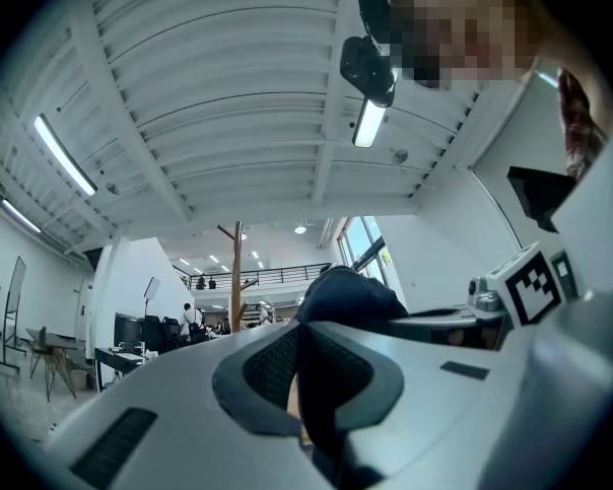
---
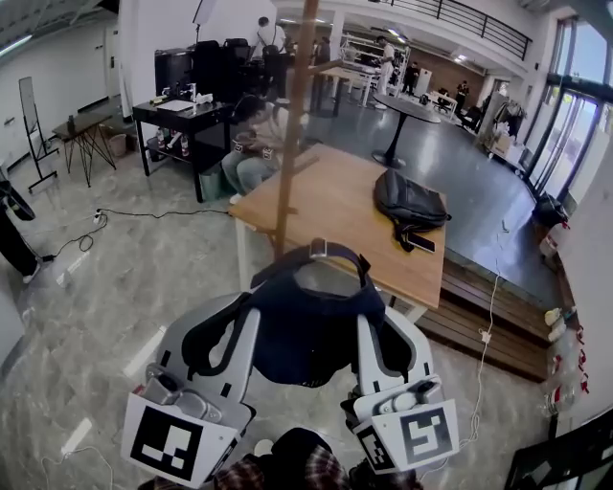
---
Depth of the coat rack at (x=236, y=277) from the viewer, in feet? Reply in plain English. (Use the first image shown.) About 1.8 feet from the camera.
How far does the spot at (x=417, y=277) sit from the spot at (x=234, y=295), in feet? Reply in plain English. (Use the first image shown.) Around 11.6 feet, point to point.
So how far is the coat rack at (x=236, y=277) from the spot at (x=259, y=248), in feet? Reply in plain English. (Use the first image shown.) Estimated: 21.5 feet.
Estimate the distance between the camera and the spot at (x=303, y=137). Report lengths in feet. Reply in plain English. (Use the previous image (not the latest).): That's 4.8 feet.
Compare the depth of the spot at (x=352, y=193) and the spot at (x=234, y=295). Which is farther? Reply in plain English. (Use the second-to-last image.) the spot at (x=352, y=193)
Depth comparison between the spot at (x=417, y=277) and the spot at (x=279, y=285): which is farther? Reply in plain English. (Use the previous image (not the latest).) the spot at (x=279, y=285)
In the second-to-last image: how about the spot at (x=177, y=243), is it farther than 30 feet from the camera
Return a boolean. false
